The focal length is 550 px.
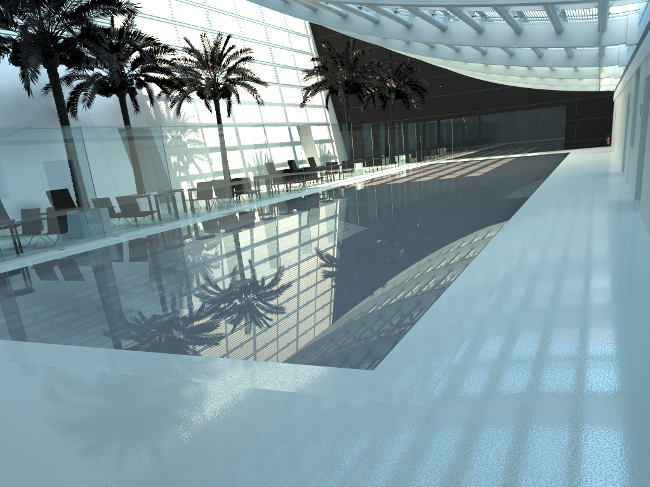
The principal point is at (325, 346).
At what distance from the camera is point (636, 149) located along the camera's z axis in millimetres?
11429

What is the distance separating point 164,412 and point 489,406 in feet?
7.03

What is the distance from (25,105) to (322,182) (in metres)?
11.9

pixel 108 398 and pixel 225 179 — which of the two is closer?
pixel 108 398

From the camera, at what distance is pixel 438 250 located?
8.51 m

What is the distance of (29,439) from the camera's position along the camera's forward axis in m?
3.59

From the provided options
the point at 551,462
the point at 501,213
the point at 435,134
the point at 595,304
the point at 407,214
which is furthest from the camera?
the point at 435,134

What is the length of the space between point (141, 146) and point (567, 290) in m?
12.8

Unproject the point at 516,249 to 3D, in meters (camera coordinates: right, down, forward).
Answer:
(2.72, -1.38, 7.87)

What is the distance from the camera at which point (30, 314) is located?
7062mm

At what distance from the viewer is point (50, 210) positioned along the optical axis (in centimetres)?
1254

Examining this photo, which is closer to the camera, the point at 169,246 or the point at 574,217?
the point at 574,217

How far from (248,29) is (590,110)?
21.6 metres

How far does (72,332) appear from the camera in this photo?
608 cm

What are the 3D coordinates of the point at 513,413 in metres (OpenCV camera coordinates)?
(1.13, 0.40, 3.30)

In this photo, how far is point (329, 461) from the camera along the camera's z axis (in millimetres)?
2989

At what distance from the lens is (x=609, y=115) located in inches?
1357

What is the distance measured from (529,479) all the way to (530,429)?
0.50m

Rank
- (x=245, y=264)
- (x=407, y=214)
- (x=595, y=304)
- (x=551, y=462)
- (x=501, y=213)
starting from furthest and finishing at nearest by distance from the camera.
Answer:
(x=407, y=214) → (x=501, y=213) → (x=245, y=264) → (x=595, y=304) → (x=551, y=462)

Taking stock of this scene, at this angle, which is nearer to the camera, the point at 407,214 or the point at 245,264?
the point at 245,264

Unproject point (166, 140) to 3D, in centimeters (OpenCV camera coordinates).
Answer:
(-452, -588, 1578)

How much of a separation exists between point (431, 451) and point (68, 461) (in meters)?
2.10

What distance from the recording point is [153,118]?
2451cm
